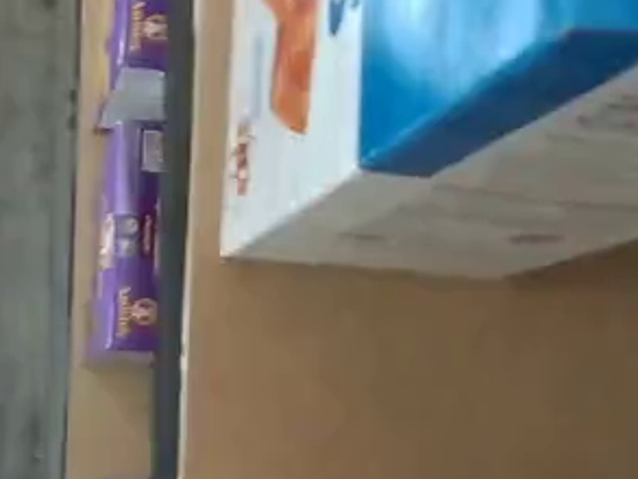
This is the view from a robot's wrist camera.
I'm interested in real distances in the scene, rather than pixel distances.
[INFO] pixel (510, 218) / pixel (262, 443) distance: 4.5 inches
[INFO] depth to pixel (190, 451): 12.7 inches
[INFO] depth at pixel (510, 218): 9.5 inches
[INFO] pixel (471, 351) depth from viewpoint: 13.6 inches
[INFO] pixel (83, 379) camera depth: 37.9 inches
